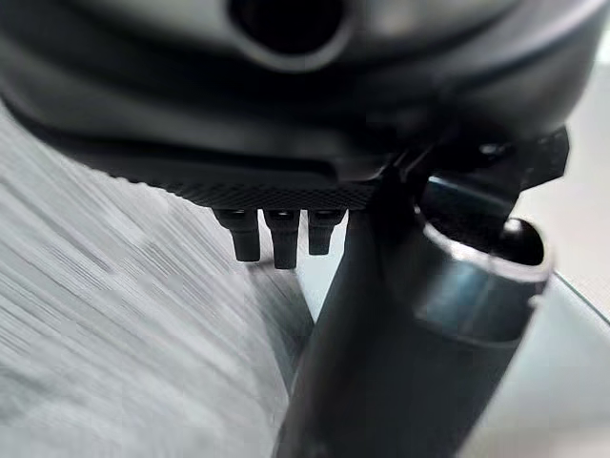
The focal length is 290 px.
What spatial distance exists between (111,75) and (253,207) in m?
0.044

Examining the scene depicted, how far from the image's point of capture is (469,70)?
46 millimetres

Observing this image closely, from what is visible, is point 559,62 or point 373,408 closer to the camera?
point 559,62

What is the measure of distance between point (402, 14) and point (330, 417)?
0.087 m

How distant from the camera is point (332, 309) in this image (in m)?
0.080

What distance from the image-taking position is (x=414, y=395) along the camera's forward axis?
67 millimetres

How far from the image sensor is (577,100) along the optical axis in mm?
61

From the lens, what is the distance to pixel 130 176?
61mm

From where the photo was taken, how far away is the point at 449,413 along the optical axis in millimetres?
68

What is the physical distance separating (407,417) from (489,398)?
0.78 inches

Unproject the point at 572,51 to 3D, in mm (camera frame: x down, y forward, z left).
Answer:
(-32, 48, -43)

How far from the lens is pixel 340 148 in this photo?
0.191 ft

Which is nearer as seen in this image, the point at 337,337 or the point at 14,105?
the point at 14,105

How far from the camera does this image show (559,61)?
0.049 metres

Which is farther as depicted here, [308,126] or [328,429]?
[328,429]

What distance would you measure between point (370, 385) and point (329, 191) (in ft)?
0.158

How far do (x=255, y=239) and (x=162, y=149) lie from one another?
64 mm

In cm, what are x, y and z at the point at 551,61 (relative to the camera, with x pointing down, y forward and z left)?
(-3.0, 4.9, -3.9)

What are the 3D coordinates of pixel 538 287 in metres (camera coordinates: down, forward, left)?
(0.009, 0.057, -0.043)

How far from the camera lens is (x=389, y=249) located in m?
0.063

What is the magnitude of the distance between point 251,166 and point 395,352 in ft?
0.170
